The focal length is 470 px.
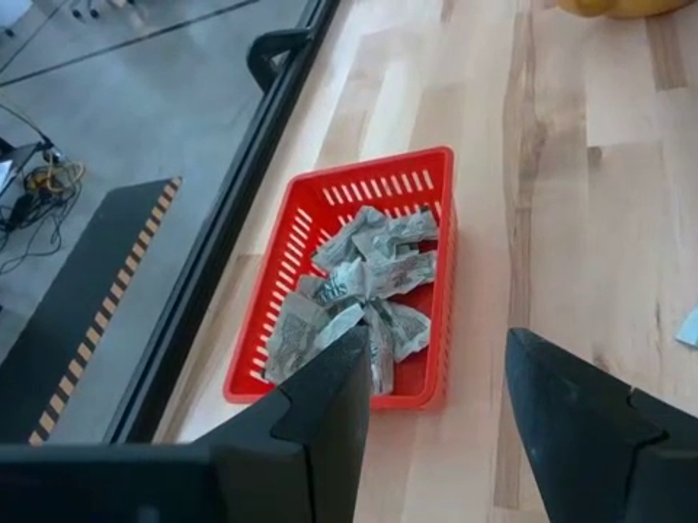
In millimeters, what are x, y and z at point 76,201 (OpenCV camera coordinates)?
(-1382, -307, 2541)

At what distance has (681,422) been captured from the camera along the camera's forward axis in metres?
0.059

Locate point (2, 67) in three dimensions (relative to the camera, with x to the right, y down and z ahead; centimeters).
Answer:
(-289.5, -162.9, 425.2)

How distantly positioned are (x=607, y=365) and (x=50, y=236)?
2.733 meters

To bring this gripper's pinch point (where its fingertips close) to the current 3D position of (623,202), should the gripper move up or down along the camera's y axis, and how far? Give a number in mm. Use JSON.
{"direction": "up", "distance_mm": 55}

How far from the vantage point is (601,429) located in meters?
0.062

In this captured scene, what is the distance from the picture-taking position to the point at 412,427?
24.8 cm

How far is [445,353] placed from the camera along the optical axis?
9.54 inches

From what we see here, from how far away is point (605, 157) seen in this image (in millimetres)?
283

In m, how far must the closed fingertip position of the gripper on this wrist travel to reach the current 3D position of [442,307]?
0.120

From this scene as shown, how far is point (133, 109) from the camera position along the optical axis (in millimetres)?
2891

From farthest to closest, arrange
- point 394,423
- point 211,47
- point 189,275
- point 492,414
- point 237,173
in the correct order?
point 211,47 > point 237,173 > point 189,275 > point 394,423 > point 492,414

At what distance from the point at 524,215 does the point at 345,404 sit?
0.804 ft

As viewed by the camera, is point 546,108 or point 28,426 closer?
point 546,108

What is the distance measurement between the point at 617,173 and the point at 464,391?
0.163 metres

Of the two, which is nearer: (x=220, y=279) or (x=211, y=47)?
(x=220, y=279)

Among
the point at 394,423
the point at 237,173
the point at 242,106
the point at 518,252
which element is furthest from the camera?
the point at 242,106

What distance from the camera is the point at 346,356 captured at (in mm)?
88

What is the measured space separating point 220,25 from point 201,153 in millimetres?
1276

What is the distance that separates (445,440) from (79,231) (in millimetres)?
2496

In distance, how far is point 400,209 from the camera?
12.13 inches

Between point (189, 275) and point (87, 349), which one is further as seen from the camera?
point (87, 349)

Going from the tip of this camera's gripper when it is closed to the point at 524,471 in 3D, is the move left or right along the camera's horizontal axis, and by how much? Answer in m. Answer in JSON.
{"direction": "right", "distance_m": 0.061}

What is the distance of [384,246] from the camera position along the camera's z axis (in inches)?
11.71

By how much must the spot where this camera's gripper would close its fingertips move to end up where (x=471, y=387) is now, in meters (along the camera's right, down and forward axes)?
(0.044, 0.047, 0.137)

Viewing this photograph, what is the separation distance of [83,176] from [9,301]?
771 mm

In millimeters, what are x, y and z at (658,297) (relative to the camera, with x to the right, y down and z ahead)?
(158, 18, 224)
